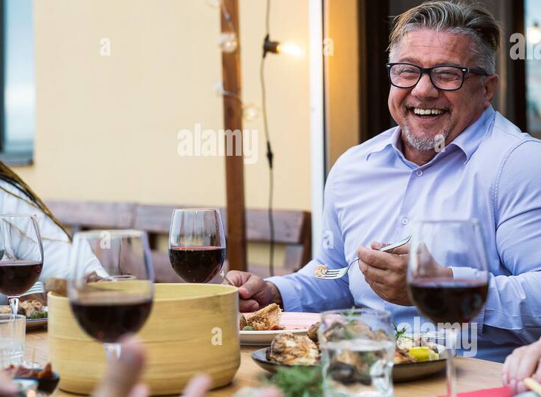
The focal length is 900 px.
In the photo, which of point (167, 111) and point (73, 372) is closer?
point (73, 372)

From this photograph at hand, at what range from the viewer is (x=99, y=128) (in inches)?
220

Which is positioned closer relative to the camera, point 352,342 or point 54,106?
point 352,342

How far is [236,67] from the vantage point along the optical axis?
4.06 m

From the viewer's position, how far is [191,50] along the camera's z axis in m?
4.78

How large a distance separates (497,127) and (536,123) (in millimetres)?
4789

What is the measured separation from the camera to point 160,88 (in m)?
5.04

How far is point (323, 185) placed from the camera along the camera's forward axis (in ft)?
13.2

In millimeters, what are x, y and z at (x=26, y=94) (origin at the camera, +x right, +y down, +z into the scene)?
(-1803, -768, 6546)

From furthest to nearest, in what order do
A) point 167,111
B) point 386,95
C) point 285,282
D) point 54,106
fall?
point 54,106, point 167,111, point 386,95, point 285,282

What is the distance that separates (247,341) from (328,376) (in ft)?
1.79

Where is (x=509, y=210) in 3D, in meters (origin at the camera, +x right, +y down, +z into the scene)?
(0.56, 0.03, 2.16)

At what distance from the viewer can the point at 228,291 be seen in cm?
140

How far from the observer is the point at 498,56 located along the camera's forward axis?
4.50 meters

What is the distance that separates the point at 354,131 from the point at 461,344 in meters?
2.14

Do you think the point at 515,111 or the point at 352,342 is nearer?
the point at 352,342

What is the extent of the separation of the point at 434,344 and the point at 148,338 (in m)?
0.54

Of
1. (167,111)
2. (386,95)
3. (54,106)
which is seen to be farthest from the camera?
(54,106)

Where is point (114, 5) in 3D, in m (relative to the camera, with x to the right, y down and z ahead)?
(-0.94, -1.16, 5.36)

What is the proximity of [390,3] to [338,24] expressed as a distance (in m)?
0.26

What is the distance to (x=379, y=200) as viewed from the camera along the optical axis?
8.22ft

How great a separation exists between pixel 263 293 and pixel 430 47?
82cm

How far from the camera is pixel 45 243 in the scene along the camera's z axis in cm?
254
